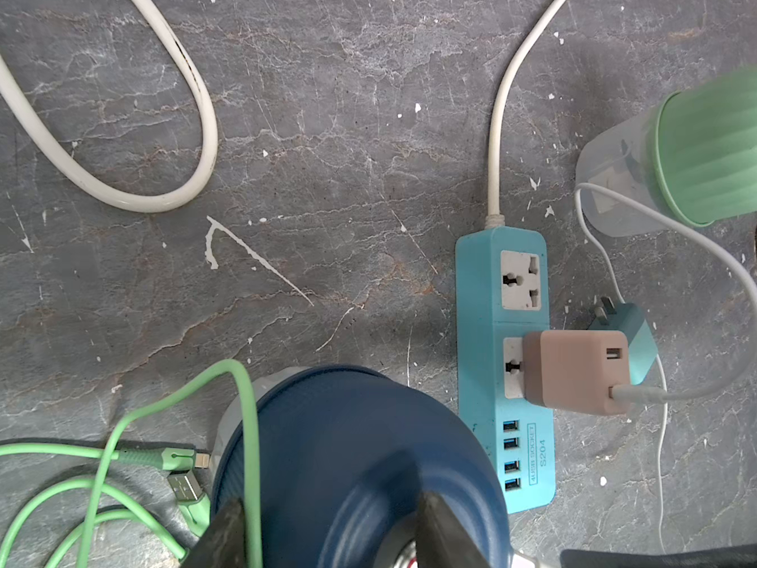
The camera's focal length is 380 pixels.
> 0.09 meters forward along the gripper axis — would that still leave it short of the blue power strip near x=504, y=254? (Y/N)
Y
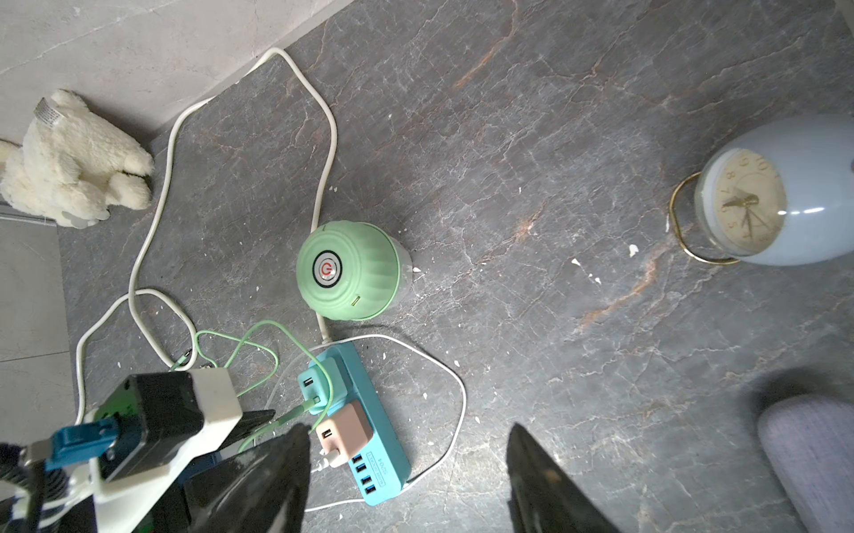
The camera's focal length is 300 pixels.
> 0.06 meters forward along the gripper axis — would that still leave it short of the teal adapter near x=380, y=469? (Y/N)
Y
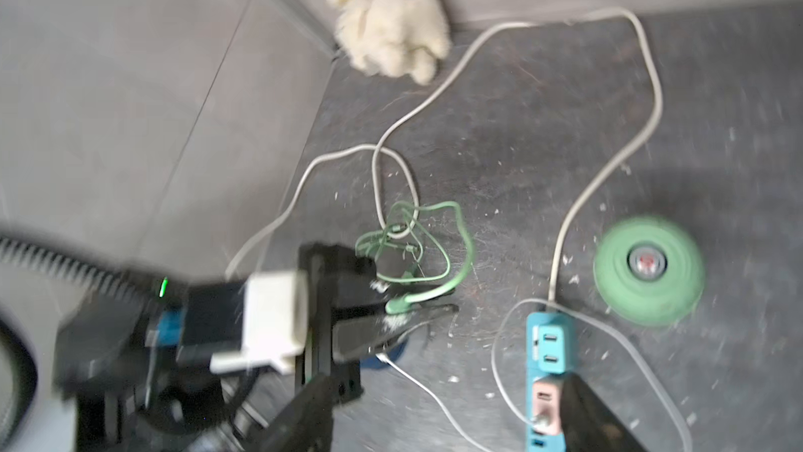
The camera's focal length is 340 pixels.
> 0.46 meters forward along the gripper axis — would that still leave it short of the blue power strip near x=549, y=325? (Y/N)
N
